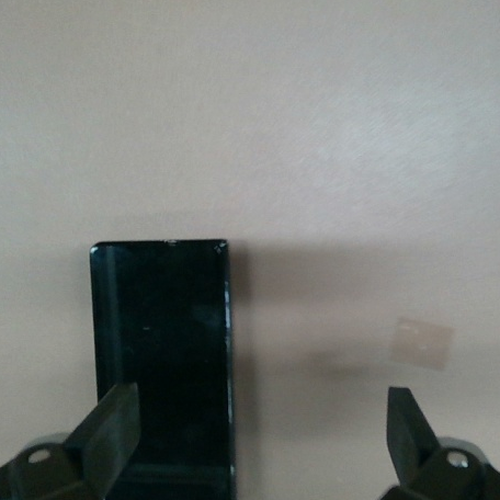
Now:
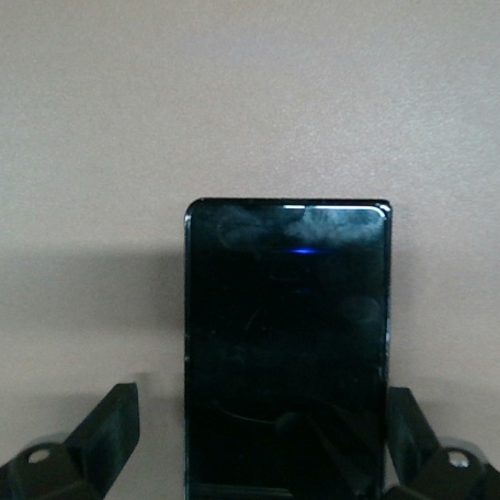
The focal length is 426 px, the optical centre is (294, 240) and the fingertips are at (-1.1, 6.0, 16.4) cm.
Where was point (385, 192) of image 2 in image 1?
[226, 229]
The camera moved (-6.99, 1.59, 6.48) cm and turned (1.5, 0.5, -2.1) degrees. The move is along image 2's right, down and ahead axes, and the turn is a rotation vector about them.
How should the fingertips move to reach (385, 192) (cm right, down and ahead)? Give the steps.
Match in image 1: (226, 229)
Lens distortion: small
Corrected for the turn = (226, 229) rotated by (-1.5, -0.5, 2.1) degrees = (222, 238)
Disparity in x = 222 − 385 = -163 px
Pixels from centre = 222 − 294 = -72 px
Depth = (focal length × move right − pixels from centre × move ahead) ÷ disparity = (426 × (-6.99) − (-72) × 6.48) ÷ (-163) = (-2977.74 − (-466.56)) ÷ (-163) = -2511.18 ÷ (-163) = 15.4 cm
Right of the camera = (x − centre x) × depth ÷ focal length = (385 − 294) × 15.4 ÷ 426 = 3.3 cm
Down from the camera = (y − centre y) × depth ÷ focal length = (192 − 240) × 15.4 ÷ 426 = -1.7 cm
From the fingertips = (right, down, depth) − fingertips = (3.3, -1.7, 15.4) − (-1.1, 6.0, 16.4) = (4.4, -7.7, -1.0) cm
Between the fingers? no
